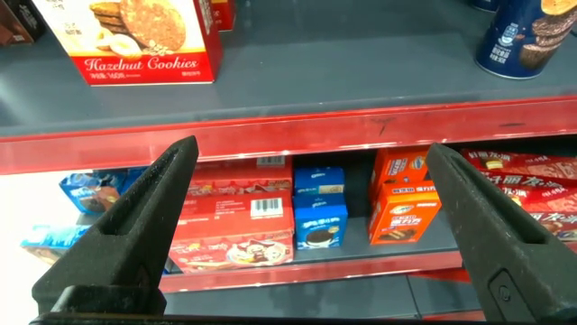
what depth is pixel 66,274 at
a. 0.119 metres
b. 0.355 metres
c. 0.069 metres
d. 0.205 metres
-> c
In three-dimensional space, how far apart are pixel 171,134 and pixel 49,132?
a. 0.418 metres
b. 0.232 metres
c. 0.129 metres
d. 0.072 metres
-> c
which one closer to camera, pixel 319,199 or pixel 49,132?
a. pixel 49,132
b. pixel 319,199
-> a
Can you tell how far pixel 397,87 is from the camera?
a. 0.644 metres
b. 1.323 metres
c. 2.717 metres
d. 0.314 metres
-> d
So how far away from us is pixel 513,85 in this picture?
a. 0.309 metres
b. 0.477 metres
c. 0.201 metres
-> a
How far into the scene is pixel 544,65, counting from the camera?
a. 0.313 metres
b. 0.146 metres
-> a
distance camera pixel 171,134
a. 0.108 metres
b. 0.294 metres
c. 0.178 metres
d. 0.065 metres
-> b
